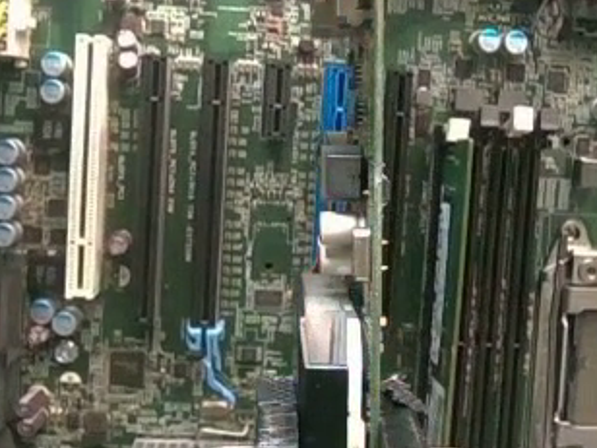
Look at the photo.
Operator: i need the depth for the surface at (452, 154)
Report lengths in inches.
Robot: Approx. 9.8 in
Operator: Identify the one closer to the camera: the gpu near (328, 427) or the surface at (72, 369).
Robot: The gpu near (328, 427)
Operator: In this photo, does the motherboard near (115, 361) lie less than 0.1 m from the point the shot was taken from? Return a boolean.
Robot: False
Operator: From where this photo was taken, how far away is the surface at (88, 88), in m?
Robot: Approx. 0.244 m
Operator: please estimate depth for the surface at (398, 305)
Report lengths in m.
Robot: Approx. 0.269 m
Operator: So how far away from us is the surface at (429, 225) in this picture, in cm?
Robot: Approx. 26.7 cm
